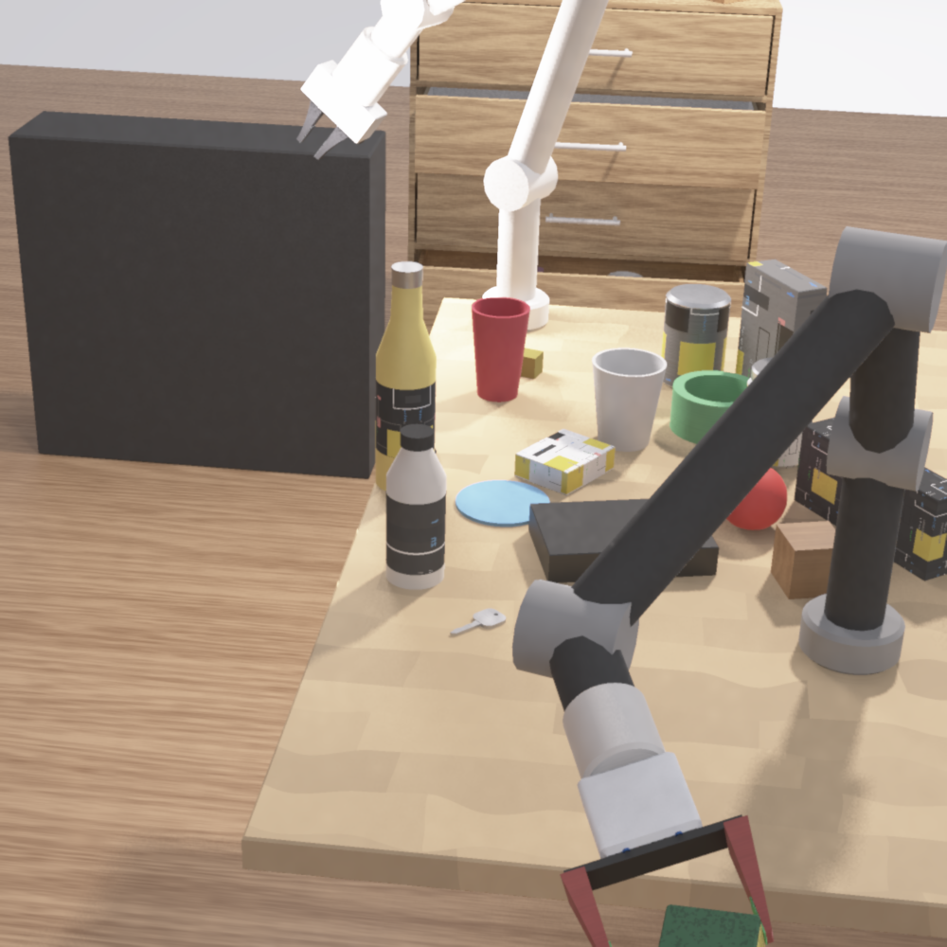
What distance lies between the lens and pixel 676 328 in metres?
1.91

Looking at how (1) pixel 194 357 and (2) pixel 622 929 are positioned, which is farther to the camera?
(1) pixel 194 357

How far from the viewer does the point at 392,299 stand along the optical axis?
5.305 feet

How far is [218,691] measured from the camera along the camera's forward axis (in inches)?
101.10

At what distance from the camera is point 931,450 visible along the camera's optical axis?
1815mm

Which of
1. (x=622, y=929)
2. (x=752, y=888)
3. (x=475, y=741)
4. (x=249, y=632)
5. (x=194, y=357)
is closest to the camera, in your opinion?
(x=752, y=888)

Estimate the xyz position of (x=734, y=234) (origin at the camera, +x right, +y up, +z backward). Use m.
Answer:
(0.526, 0.482, -3.367)

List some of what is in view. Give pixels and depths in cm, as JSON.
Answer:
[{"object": "cup", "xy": [499, 346], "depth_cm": 185.9}]

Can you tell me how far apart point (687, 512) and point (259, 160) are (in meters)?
1.98

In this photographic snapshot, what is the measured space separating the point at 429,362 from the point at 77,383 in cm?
173.5

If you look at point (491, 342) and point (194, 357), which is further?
point (194, 357)

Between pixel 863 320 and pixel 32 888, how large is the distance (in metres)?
1.44

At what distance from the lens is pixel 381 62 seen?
6.863 feet

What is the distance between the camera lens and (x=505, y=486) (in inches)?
66.86

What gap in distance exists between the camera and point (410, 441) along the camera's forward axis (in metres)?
1.46

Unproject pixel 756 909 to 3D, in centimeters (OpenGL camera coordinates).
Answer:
(16.7, -25.8, -98.8)

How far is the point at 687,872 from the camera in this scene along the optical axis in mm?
1174

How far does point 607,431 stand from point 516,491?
151 mm
